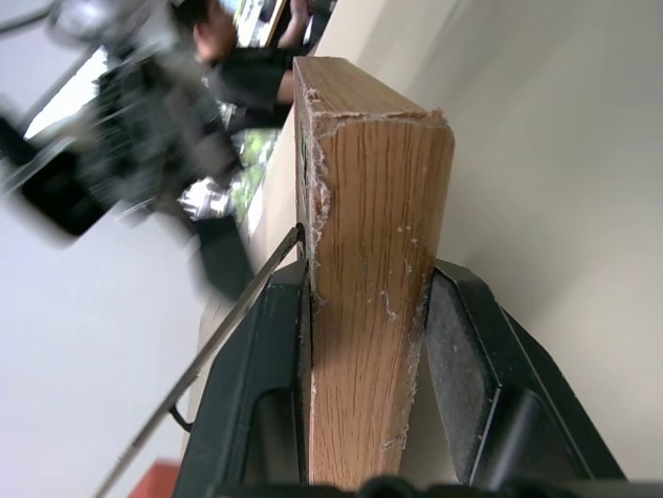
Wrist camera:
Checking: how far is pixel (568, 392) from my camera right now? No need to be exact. 6 cm.
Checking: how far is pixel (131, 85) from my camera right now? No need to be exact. 16 cm.
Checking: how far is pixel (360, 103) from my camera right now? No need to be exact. 8 cm.
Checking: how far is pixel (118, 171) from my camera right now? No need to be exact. 17 cm.
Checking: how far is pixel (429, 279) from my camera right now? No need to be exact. 9 cm.
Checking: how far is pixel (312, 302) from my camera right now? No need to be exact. 9 cm.
